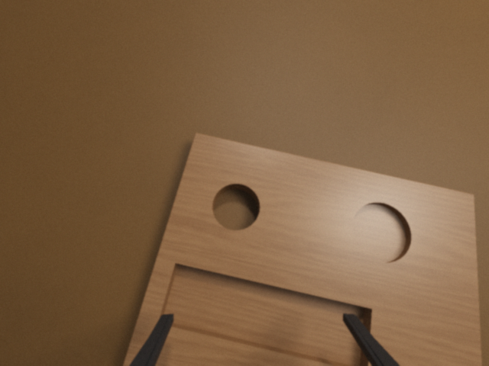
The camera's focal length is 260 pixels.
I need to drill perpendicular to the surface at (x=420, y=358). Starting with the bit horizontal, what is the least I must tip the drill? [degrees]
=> 90°
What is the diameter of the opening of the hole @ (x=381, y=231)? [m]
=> 0.04 m
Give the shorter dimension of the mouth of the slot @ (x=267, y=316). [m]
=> 0.03 m
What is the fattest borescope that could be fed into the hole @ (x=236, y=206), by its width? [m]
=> 0.03 m
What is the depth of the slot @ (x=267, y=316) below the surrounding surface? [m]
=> 0.01 m
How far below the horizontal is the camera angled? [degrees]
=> 73°
